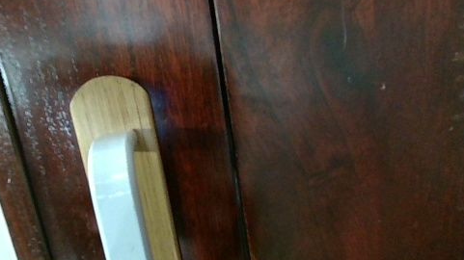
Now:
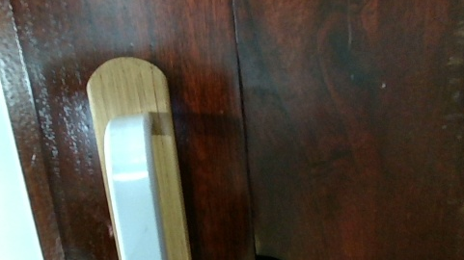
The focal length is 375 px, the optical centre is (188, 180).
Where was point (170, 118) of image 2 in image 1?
[154, 134]
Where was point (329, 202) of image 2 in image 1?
[329, 214]
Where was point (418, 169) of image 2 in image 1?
[424, 174]
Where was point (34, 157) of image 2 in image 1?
[9, 181]
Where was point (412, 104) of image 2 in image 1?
[415, 105]
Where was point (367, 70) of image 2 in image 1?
[364, 71]
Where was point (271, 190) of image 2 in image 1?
[266, 204]
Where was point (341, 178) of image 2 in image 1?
[341, 188]
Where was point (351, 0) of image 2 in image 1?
out of view
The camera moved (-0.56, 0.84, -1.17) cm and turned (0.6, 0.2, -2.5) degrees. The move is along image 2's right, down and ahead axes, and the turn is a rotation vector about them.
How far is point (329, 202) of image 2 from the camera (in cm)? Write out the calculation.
Same point in image 1: (329, 214)
Lens distortion: small
Corrected for the turn = (329, 214) rotated by (-0.6, -0.2, 2.5) degrees = (326, 224)
Parallax in y = 224 - 202 = 22 px
Pixels from centre = 224 - 180 = 44 px
Depth = (focal length × move down - pixels from centre × move ahead) / parallax = (375 × 0.84 - 44 × (-1.17)) / 22 = (315 - (-51.48)) / 22 = 366.48 / 22 = 16.7 cm
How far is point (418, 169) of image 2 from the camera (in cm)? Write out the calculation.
Same point in image 1: (424, 174)
Lens distortion: small
Corrected for the turn = (424, 174) rotated by (-0.6, -0.2, 2.5) degrees = (422, 188)
Parallax in y = 188 - 169 = 19 px
Pixels from centre = 188 - 180 = 8 px
Depth = (focal length × move down - pixels from centre × move ahead) / parallax = (375 × 0.84 - 8 × (-1.17)) / 19 = (315 - (-9.36)) / 19 = 324.36 / 19 = 17.1 cm
